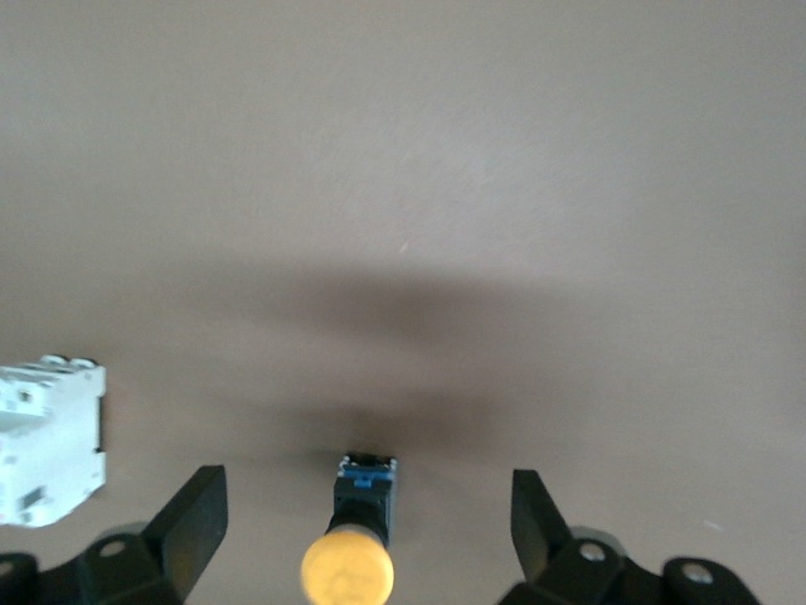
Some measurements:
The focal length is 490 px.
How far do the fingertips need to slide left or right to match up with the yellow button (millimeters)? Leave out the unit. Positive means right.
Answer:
-12
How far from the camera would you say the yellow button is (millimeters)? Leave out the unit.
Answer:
196
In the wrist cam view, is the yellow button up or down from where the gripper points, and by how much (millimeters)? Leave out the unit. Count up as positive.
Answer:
-51
